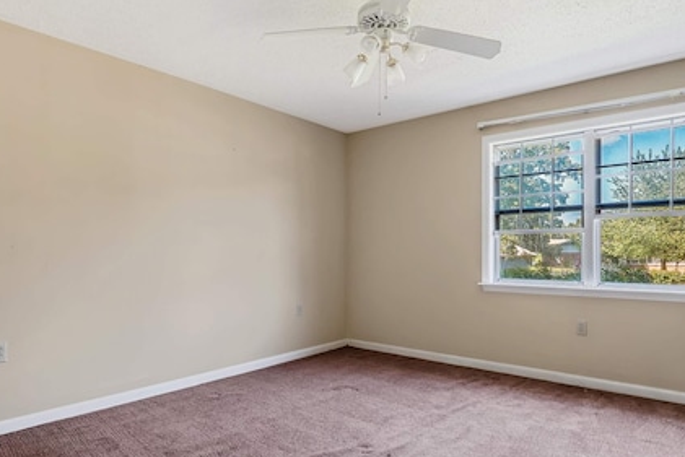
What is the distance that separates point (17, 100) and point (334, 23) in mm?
2028

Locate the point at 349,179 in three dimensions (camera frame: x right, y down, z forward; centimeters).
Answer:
(8, -56, 533)

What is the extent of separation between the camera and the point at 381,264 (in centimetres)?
498

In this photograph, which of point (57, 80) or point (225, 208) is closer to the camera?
point (57, 80)

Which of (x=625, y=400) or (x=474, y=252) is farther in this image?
(x=474, y=252)

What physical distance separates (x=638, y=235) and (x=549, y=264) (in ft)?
2.34

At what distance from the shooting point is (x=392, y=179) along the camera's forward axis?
16.2 ft

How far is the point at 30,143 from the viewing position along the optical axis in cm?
292

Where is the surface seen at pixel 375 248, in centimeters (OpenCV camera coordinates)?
(36, 23, 505)

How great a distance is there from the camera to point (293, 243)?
4.66m

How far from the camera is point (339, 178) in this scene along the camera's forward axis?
17.2 ft

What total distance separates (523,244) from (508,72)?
1.52 m

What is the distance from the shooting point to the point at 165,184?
3600mm

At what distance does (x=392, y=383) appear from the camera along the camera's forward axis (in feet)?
12.3

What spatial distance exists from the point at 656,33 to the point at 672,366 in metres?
2.29

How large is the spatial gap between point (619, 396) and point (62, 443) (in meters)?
3.81

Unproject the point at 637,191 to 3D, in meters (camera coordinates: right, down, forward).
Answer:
(2.28, -0.28, 3.54)

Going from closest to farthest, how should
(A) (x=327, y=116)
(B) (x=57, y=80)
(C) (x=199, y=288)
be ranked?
(B) (x=57, y=80), (C) (x=199, y=288), (A) (x=327, y=116)

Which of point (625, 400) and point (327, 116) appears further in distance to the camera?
point (327, 116)

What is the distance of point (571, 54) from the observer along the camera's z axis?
3248 mm

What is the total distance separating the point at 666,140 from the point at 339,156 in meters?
3.07

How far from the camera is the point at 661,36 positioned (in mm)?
2978

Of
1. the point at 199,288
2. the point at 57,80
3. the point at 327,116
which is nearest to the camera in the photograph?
the point at 57,80
